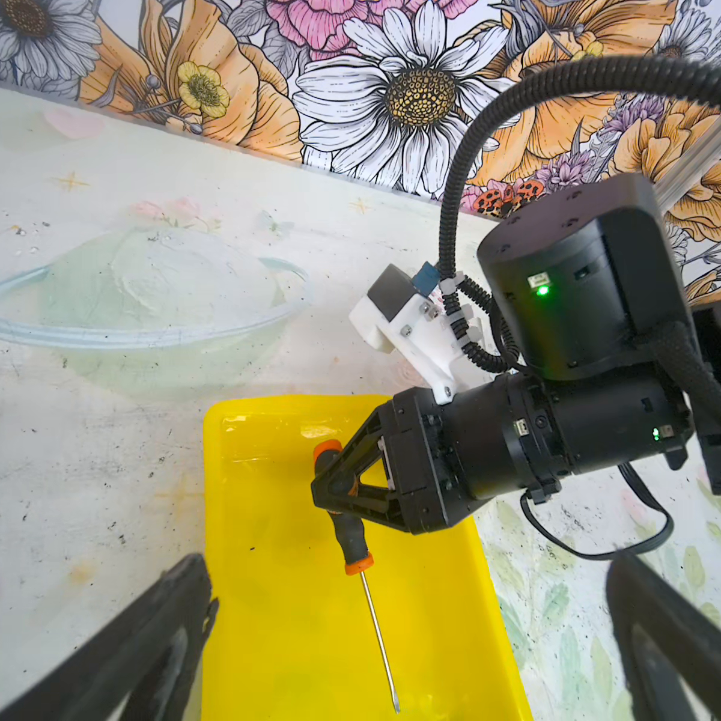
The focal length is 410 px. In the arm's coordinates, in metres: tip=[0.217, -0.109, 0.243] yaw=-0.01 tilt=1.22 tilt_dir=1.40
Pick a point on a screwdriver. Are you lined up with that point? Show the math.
Screwdriver: pixel (347, 524)
Spot straight below the gripper: (254, 673)
Offset right in the image ≈ 0.027 m
Offset up in the image ≈ 0.063 m
Image right, in the arm's axes = (cos(yaw), sin(yaw)) = (cos(-0.01), sin(-0.01)) = (1.000, -0.010)
Image up, in the arm's axes = (-sin(yaw), cos(yaw)) = (0.010, 1.000)
Move = offset right · image right + offset up · image up = 0.027 · (1.000, -0.010) + 0.063 · (0.010, 1.000) = (0.028, 0.063) m
Goal = tip + move = (0.217, -0.109) + (0.028, 0.063) = (0.245, -0.046) m
Length of the move = √(0.028² + 0.063²) = 0.069 m
Lined up (within 0.02 m)? 0.069 ≥ 0.02, so no
